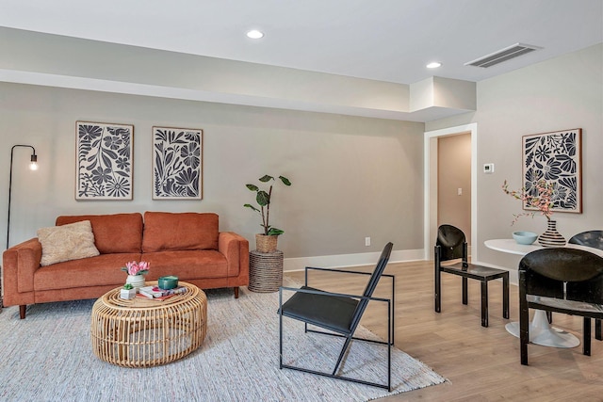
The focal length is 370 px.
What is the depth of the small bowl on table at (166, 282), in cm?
270.4
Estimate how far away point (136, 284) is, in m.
2.709
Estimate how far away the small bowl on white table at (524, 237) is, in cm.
306.1
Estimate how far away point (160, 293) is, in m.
2.629
